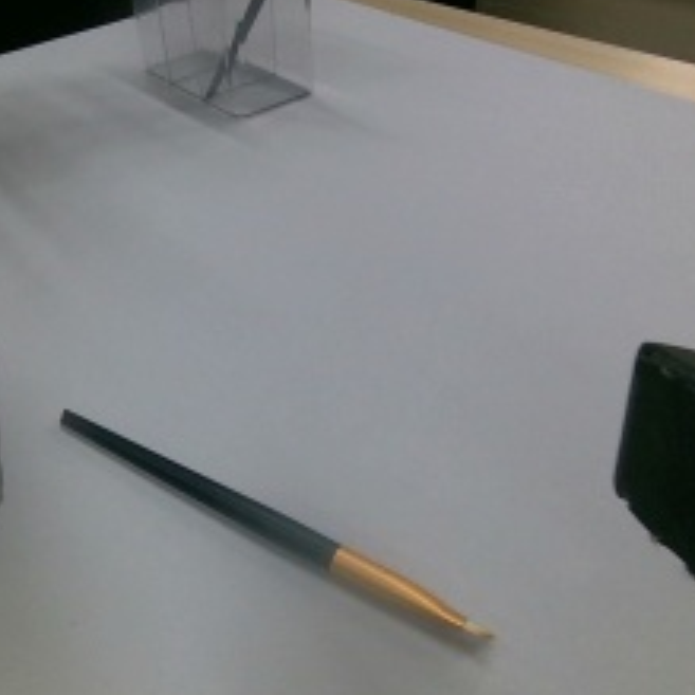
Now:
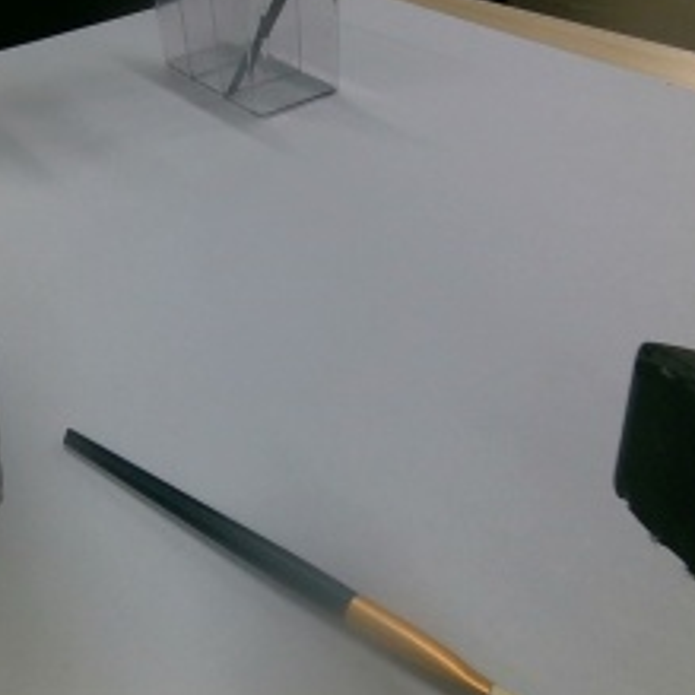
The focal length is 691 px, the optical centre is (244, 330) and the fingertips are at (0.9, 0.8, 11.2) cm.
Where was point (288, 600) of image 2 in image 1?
[279, 557]
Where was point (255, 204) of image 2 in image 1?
[236, 201]
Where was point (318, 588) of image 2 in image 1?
[306, 543]
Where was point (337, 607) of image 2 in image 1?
[324, 560]
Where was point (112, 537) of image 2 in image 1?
[111, 507]
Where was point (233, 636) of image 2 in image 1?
[228, 591]
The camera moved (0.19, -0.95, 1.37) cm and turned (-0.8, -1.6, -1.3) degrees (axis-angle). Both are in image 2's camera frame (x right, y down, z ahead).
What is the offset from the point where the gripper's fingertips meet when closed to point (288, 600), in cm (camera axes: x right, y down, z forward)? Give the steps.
In image 1: (279, 557)
Lens distortion: small
Without the rotation = (279, 557) rotated by (0.8, 1.6, 1.3) degrees = (293, 548)
Parallax in y = 548 − 600 = -52 px
Pixels from centre = 548 − 330 = 218 px
Depth = (focal length × move down − pixels from centre × move ahead) ÷ parallax = (691 × (-0.95) − 218 × 1.37) ÷ (-52) = (-656.45 − 298.66) ÷ (-52) = -955.11 ÷ (-52) = 18.4 cm
Right of the camera = (x − centre x) × depth ÷ focal length = (288 − 244) × 18.4 ÷ 691 = 1.2 cm
Down from the camera = (y − centre y) × depth ÷ focal length = (600 − 330) × 18.4 ÷ 691 = 7.2 cm
Offset = (right, down, depth) − fingertips = (1.2, 7.2, 18.4) − (0.9, 0.8, 11.2) = (0.3, 6.4, 7.2) cm
Would the fingertips close on that exact spot? no
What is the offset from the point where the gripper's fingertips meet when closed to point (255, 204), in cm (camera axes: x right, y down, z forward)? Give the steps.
In image 1: (236, 201)
Lens distortion: small, but the parallax is too slight for a reliable depth
Estimated depth ≈ 32.8 cm
Right of the camera = (x − centre x) × depth ÷ focal length = (255 − 244) × 32.8 ÷ 691 = 0.5 cm
Down from the camera = (y − centre y) × depth ÷ focal length = (204 − 330) × 32.8 ÷ 691 = -6.0 cm
Offset = (right, down, depth) − fingertips = (0.5, -6.0, 32.8) − (0.9, 0.8, 11.2) = (-0.4, -6.8, 21.6) cm
Would the fingertips close on that exact spot? no
